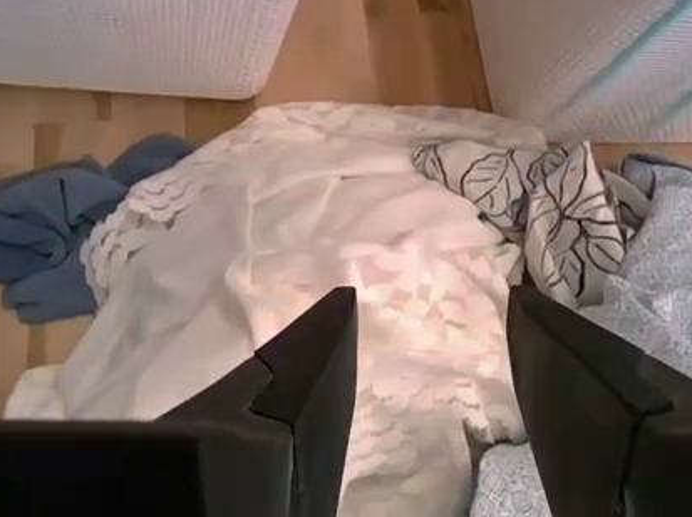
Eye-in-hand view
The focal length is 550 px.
Operator: If you ran np.fliplr on the photo, which side would the teal drawstring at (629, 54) appear on, right or left?
Robot: Left
Operator: To move the teal drawstring to the centre of the picture, should it be slid right or left?
Robot: Left
